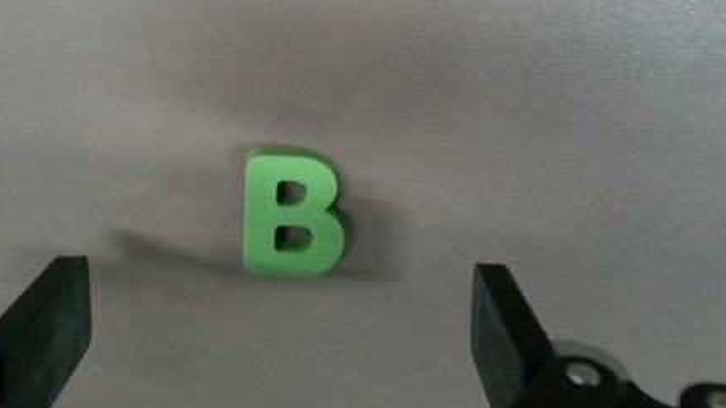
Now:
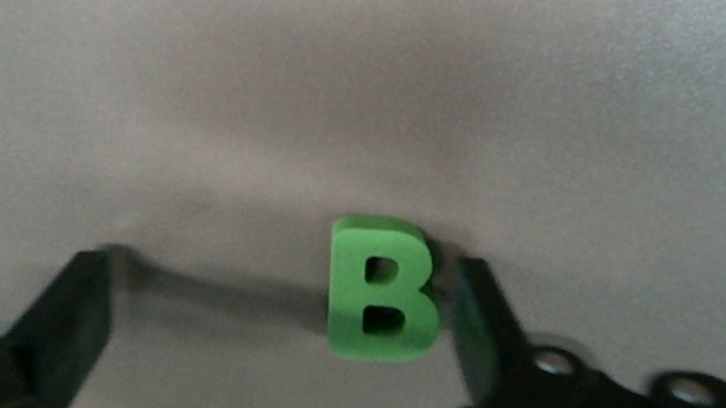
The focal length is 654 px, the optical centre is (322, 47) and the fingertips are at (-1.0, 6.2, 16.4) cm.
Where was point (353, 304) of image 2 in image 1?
[266, 224]
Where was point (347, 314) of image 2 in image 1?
[260, 233]
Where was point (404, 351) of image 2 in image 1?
[312, 266]
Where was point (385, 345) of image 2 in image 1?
[295, 260]
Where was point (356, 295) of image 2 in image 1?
[268, 215]
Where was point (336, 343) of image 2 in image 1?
[251, 260]
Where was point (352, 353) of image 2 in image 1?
[265, 269]
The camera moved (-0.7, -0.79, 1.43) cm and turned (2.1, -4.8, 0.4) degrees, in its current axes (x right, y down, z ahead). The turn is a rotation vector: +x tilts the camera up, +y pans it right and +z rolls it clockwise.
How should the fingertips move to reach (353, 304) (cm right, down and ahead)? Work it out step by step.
Match in image 1: (266, 224)
Lens distortion: small
Without the rotation = (266, 224) rotated by (-2.1, 4.8, -0.4) degrees = (322, 250)
Shift in y = 250 - 304 = -54 px
Pixels from centre = 250 - 47 = 203 px
Depth = (focal length * move down - pixels from centre * move ahead) / shift = (654 * (-0.79) - 203 * 1.43) / (-54) = (-516.66 - 290.29) / (-54) = -806.95 / (-54) = 14.9 cm
Right of the camera = (x - centre x) * depth / focal length = (353 - 322) * 14.9 / 654 = 0.7 cm
Down from the camera = (y - centre y) * depth / focal length = (304 - 47) * 14.9 / 654 = 5.9 cm
Offset = (right, down, depth) - fingertips = (0.7, 5.9, 14.9) - (-1.0, 6.2, 16.4) = (1.7, -0.3, -1.5) cm
Between the fingers? yes
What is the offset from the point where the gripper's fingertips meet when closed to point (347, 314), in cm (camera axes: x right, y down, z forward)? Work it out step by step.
Match in image 1: (260, 233)
Lens distortion: small
Without the rotation = (260, 233) rotated by (-2.1, 4.8, -0.4) degrees = (316, 259)
Shift in y = 259 - 314 = -55 px
Pixels from centre = 259 - 47 = 212 px
Depth = (focal length * move down - pixels from centre * move ahead) / shift = (654 * (-0.79) - 212 * 1.43) / (-55) = (-516.66 - 303.16) / (-55) = -819.82 / (-55) = 14.9 cm
Right of the camera = (x - centre x) * depth / focal length = (347 - 322) * 14.9 / 654 = 0.6 cm
Down from the camera = (y - centre y) * depth / focal length = (314 - 47) * 14.9 / 654 = 6.1 cm
Offset = (right, down, depth) - fingertips = (0.6, 6.1, 14.9) - (-1.0, 6.2, 16.4) = (1.6, -0.1, -1.5) cm
Between the fingers? yes
